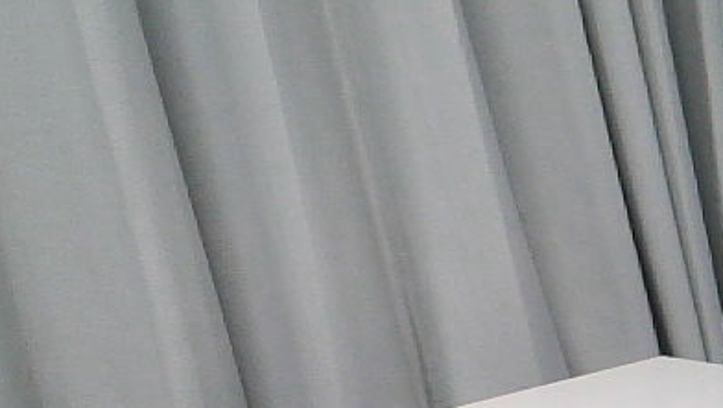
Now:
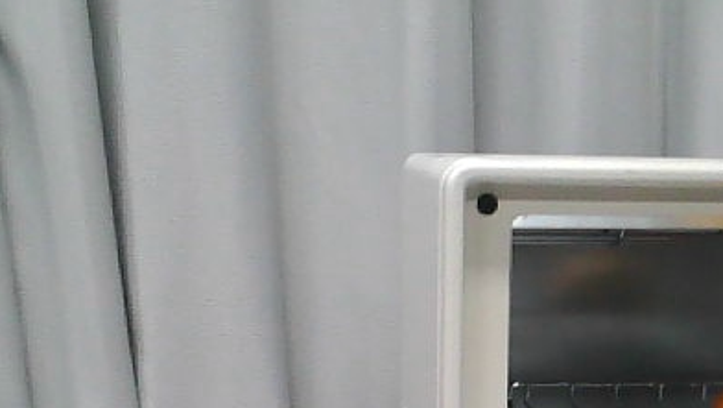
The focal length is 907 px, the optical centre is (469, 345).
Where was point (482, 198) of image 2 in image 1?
out of view
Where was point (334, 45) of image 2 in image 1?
[96, 357]
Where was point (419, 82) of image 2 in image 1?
[184, 379]
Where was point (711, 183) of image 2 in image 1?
out of view
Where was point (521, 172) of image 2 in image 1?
out of view
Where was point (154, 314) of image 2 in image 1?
out of view
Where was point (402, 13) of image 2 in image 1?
[156, 322]
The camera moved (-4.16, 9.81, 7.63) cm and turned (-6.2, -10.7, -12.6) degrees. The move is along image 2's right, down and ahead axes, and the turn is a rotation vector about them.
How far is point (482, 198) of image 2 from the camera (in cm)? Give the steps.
Match in image 1: out of view, so can't triangulate
Depth by eye: about 32.6 cm
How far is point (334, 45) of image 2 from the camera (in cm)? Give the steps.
Match in image 1: (96, 357)
Lens distortion: small
Without the rotation = (96, 357) rotated by (6.2, 10.7, 12.6) degrees = (295, 201)
Parallax in y = 201 - 45 = 156 px
Pixels from centre = 201 - 345 = -144 px
Depth = (focal length * move down - pixels from centre * move ahead) / parallax = (907 * 9.81 - (-144) * 7.63) / 156 = (8897.67 - (-1098.72)) / 156 = 9996.39 / 156 = 64.1 cm
